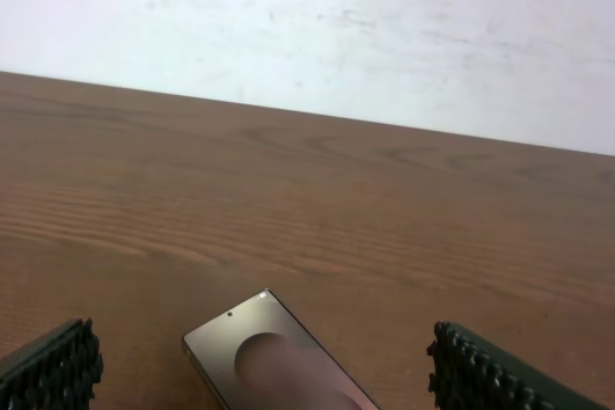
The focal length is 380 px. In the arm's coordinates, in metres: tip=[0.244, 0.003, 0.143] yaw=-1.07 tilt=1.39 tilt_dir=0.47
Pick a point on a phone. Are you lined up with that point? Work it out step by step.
Phone: at (271, 372)
Where the gripper would land if it went straight down: below the image
Gap right in the image ≈ 0.020 m
Gap up in the image ≈ 0.078 m
Image right, in the arm's axes = (cos(yaw), sin(yaw)) = (cos(-1.07), sin(-1.07)) = (0.480, -0.877)
Image up, in the arm's axes = (-sin(yaw), cos(yaw)) = (0.877, 0.480)
Move = gap right · image right + gap up · image up = 0.020 · (0.480, -0.877) + 0.078 · (0.877, 0.480) = (0.078, 0.020) m
Goal = tip + move = (0.244, 0.003) + (0.078, 0.020) = (0.322, 0.023) m
Distance to move = √(0.078² + 0.020²) = 0.081 m
Lined up (within 0.02 m)? 0.081 ≥ 0.02, so no
